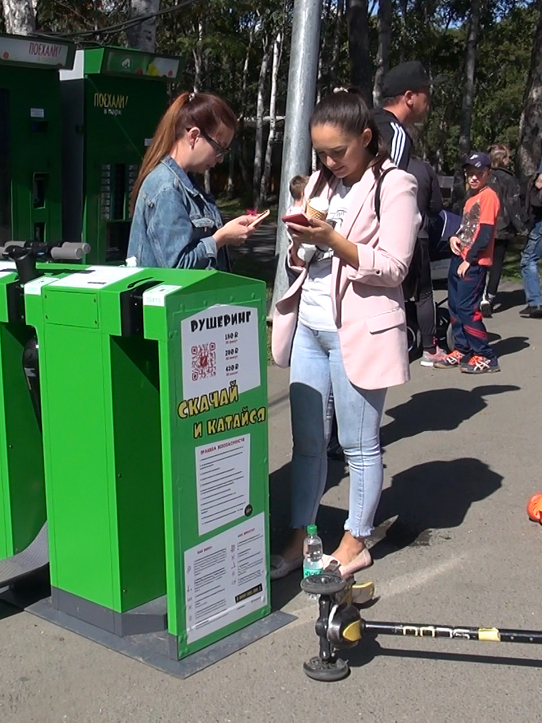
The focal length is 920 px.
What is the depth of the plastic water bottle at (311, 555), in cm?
325.8
